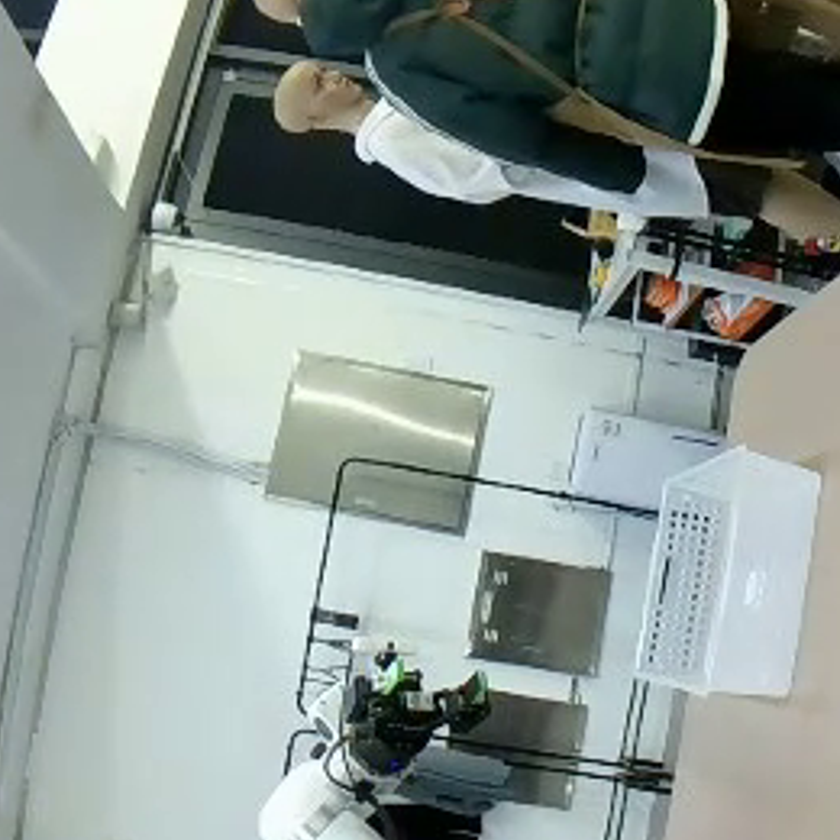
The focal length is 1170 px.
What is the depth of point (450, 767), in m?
4.118
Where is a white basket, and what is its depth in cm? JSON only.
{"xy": [725, 596], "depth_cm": 93.0}
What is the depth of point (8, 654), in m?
3.776
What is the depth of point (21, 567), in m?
3.762
